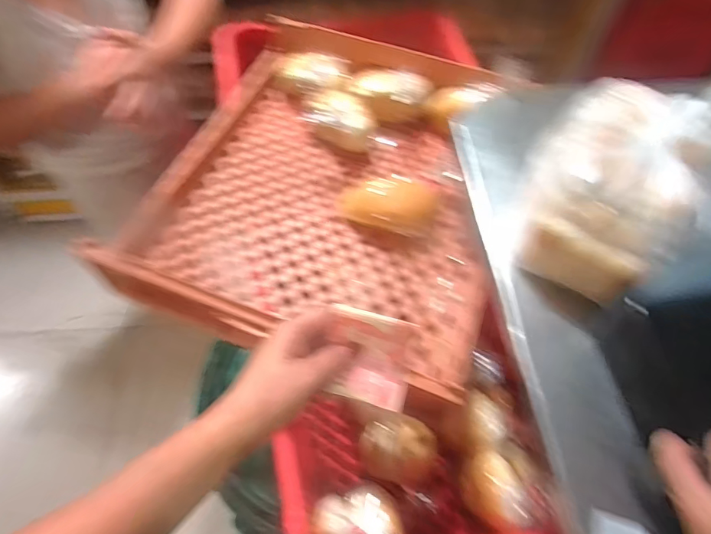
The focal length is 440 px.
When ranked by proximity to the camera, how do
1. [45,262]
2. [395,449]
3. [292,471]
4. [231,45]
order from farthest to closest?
[45,262]
[231,45]
[395,449]
[292,471]

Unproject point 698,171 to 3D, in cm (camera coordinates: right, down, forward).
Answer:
(33.9, -9.5, 43.9)

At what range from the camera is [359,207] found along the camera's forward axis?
67.7 centimetres

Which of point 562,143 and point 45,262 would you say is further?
point 45,262

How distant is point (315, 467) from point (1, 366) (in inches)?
43.68

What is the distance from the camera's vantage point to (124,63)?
593 mm

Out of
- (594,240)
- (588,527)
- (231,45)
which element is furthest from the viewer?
(231,45)

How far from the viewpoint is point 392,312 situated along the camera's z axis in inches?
24.00

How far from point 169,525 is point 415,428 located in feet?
1.320

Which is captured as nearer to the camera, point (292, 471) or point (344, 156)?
point (292, 471)

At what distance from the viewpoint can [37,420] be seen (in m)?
1.178

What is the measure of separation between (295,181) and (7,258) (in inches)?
48.57

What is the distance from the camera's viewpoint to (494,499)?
55.8cm

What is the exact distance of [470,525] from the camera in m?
0.648

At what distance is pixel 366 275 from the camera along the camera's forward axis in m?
0.637

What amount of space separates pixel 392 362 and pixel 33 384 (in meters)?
1.300

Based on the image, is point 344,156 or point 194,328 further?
point 194,328

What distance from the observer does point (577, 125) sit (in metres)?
0.472

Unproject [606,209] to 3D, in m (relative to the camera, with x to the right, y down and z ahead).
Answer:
(0.249, -0.057, 0.438)

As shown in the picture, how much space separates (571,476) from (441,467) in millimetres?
313

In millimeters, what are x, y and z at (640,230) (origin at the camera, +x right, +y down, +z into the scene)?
(279, -36, 433)

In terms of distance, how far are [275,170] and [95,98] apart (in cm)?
27.2

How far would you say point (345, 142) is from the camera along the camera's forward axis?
744 mm
